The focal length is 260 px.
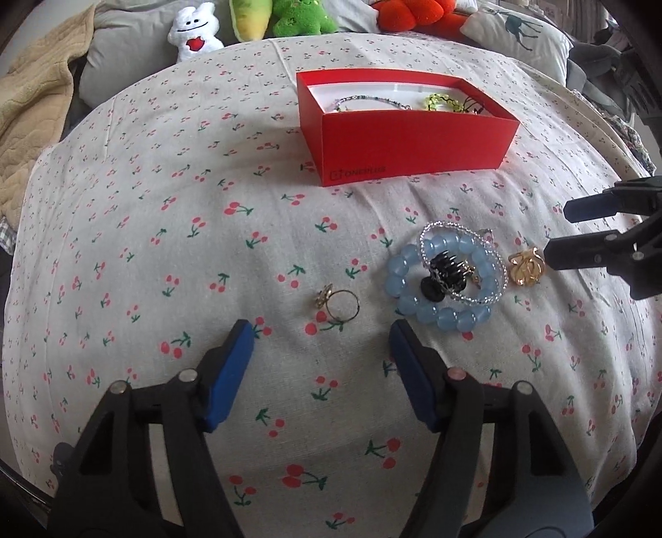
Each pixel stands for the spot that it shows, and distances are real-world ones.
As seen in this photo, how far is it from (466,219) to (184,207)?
196 millimetres

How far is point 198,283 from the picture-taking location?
5.07 inches

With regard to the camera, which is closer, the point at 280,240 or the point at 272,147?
the point at 280,240

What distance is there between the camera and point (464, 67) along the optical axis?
33.2cm

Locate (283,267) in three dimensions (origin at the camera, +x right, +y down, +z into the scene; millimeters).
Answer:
(-19, 3, 133)

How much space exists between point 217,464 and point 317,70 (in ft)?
0.887

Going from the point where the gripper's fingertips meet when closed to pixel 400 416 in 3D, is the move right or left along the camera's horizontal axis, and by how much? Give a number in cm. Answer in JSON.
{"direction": "right", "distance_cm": 3.5}

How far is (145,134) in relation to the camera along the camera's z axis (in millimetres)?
235

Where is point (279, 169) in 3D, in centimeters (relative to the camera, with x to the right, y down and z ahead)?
(-2.9, -6.7, 17.7)

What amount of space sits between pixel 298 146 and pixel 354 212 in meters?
0.086

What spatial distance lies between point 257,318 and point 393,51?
47.3cm

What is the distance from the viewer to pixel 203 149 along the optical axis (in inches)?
7.97

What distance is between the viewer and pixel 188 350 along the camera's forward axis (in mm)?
110

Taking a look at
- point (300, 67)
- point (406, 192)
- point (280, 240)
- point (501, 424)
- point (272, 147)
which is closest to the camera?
point (501, 424)

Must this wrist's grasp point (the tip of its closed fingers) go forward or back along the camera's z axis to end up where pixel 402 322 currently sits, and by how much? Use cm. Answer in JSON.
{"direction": "back", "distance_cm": 2.5}

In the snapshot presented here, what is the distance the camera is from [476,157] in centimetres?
17.1

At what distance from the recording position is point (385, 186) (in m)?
0.166

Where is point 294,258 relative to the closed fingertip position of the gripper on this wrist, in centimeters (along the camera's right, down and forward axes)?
(-1.3, -3.6, 0.5)

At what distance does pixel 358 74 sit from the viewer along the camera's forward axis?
0.179 m

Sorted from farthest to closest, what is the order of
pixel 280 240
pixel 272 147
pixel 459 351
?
pixel 272 147 → pixel 280 240 → pixel 459 351

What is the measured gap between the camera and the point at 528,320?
0.360 feet

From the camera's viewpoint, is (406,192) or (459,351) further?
(406,192)

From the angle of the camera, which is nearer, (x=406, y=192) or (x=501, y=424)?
(x=501, y=424)

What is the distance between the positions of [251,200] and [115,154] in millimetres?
257

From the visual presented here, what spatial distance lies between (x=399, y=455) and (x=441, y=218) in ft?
0.462

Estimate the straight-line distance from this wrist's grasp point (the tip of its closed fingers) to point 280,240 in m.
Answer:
0.052

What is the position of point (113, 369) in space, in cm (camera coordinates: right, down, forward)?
(-12.1, 6.4, 10.2)
